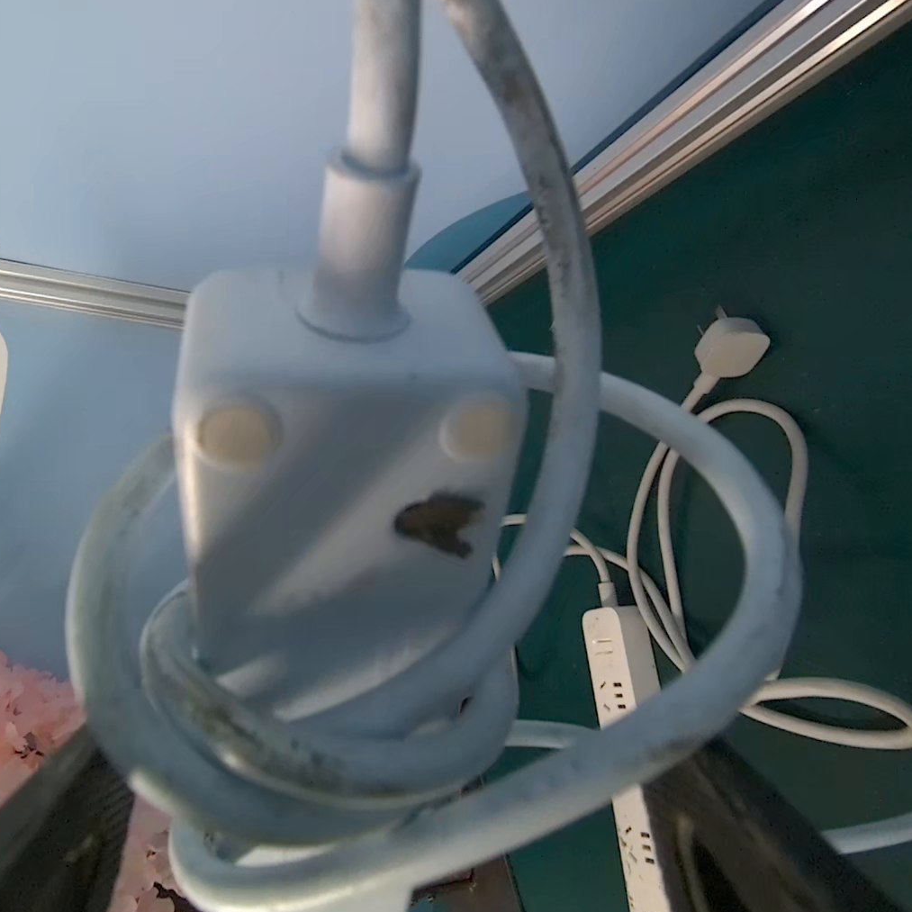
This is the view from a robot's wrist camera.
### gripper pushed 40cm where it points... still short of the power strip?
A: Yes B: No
B

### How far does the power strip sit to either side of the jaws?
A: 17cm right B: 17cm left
A

